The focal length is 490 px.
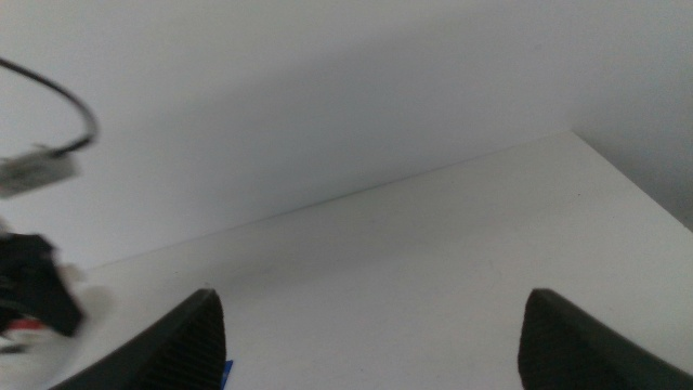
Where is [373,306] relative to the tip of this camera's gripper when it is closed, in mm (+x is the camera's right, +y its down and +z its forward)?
(23, 65, 318)

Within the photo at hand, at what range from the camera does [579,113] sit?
601 millimetres

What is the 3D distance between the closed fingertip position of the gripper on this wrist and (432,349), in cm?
27.0

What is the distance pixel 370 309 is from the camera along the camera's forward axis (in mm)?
434

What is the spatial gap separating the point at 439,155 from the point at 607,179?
0.654ft

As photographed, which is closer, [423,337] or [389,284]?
[423,337]

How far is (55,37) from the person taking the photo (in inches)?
22.10

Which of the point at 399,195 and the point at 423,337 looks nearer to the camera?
the point at 423,337

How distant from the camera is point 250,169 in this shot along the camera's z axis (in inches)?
25.34

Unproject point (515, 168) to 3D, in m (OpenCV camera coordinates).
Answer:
(0.208, -0.034, 0.577)

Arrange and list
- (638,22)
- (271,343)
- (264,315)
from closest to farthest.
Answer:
(271,343), (264,315), (638,22)

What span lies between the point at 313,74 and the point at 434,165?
19.5cm

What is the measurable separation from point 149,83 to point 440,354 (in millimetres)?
453

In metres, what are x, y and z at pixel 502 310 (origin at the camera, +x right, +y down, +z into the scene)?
(0.127, 0.087, 0.380)

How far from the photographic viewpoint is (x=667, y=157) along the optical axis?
0.630 metres

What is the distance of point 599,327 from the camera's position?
96 millimetres

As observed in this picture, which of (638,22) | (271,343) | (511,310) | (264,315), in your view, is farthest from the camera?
(638,22)

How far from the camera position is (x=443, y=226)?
0.513m

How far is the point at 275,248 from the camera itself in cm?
59.9

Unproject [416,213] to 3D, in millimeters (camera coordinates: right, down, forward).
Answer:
(88, 19, 557)

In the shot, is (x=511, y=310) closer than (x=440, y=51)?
Yes

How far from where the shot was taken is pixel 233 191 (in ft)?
2.166

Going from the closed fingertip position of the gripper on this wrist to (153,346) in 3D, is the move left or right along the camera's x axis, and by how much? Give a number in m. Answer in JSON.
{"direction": "left", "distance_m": 0.041}

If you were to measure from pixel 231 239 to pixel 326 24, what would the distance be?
0.306m

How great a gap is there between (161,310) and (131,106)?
0.249 metres

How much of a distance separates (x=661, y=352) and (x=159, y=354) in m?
0.321

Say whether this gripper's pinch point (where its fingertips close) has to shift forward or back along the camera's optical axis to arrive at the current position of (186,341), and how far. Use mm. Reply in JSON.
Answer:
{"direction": "back", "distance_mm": 24}
